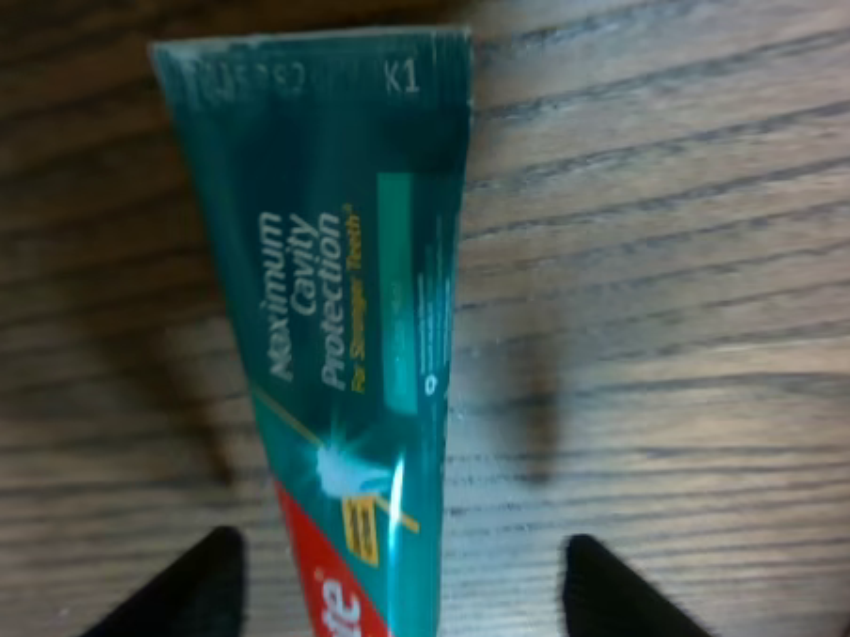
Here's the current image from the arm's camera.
How much should the hand move up or down, in its own frame, to line up with the toothpaste? (in metres) A rough figure will do. Positive means up.
0.07
